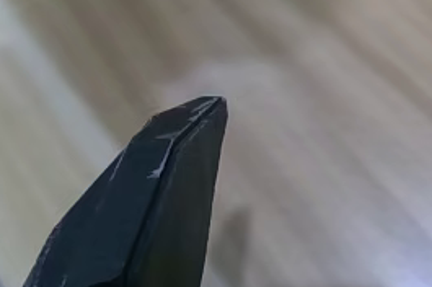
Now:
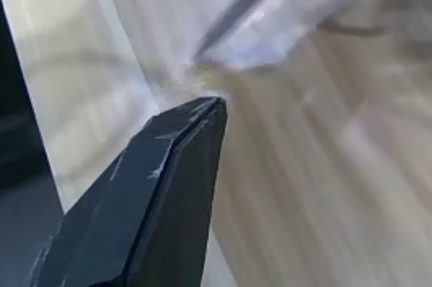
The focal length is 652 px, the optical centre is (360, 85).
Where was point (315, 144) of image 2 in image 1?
[229, 30]
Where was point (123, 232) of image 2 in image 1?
on the gripper
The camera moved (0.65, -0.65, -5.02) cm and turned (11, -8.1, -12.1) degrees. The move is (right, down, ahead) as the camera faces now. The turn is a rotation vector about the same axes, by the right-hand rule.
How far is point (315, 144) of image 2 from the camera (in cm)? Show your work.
Match in image 1: (229, 30)
Lens distortion: small
Corrected for the turn = (229, 30) rotated by (-11, 8.1, 12.1) degrees = (324, 139)
Disparity in x = 324 - 315 = 9 px, too small to triangulate
Estimated depth: about 29.0 cm
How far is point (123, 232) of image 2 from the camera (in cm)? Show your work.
Match in image 1: it moves with the camera, so can't triangulate
Estimated depth: about 8.5 cm
